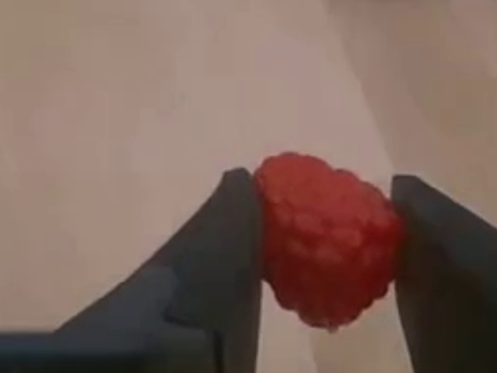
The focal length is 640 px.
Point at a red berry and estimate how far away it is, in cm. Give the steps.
Pixel: (334, 233)
Opposite edges: (325, 162), (341, 323)
Size in the image = sqrt((341 - 325)^2 + (323 - 162)^2) = 162 px
True size ≈ 2.4 cm
Distance from the camera = focal length * true size / size in the image = 640 * 2.4 / 162 = 9.5 cm
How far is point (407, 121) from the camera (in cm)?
23.0
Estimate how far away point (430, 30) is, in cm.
25.0
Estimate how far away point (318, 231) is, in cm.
9.2
